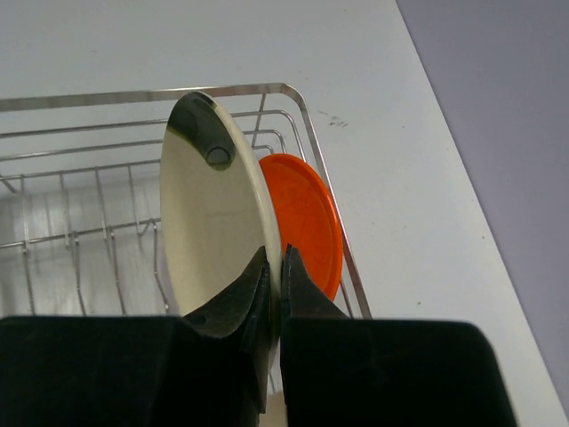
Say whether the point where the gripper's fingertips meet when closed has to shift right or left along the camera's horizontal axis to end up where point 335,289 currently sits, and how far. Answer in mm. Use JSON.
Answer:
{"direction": "right", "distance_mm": 37}

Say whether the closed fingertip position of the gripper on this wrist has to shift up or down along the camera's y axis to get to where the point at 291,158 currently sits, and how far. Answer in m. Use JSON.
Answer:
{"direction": "up", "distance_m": 0.061}

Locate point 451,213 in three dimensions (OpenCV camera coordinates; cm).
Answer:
(21.1, 0.3, 46.0)

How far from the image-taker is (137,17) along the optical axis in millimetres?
422

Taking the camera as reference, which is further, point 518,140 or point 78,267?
point 518,140

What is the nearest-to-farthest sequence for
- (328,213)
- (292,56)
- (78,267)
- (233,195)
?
1. (233,195)
2. (328,213)
3. (78,267)
4. (292,56)

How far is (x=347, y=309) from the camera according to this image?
0.384 metres

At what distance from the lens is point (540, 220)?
1.333ft

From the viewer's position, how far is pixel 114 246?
0.340 m

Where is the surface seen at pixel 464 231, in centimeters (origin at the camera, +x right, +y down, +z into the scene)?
(22.7, 2.6, 45.7)

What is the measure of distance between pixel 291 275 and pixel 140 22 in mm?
440

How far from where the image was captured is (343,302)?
15.16 inches

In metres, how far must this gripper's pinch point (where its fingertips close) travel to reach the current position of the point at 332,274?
0.110

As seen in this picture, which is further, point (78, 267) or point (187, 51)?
point (187, 51)

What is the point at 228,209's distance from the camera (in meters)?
0.187

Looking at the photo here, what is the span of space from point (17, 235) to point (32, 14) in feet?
0.832

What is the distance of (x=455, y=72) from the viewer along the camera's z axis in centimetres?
47.5

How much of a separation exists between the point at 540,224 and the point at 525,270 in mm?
66

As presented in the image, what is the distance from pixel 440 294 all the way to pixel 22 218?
0.453 m

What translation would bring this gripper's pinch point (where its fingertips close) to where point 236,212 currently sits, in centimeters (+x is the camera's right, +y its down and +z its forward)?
(-2.3, -1.8, 3.2)

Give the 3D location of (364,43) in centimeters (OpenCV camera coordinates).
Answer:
(10.6, -24.7, 50.8)

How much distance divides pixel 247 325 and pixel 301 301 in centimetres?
1.9

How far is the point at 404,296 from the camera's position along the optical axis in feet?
1.336

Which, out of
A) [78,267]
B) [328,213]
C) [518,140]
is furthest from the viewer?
[518,140]

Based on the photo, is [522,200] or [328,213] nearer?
[328,213]

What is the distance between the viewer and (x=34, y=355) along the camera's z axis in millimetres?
32

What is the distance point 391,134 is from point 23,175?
42.3 cm
